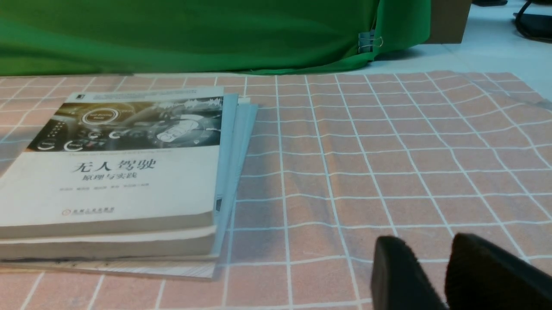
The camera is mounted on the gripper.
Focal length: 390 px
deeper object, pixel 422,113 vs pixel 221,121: Pixel 422,113.
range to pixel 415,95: 48.5cm.
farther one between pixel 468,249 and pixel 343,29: Pixel 343,29.
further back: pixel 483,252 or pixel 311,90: Pixel 311,90.
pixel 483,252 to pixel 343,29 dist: 47.7cm.
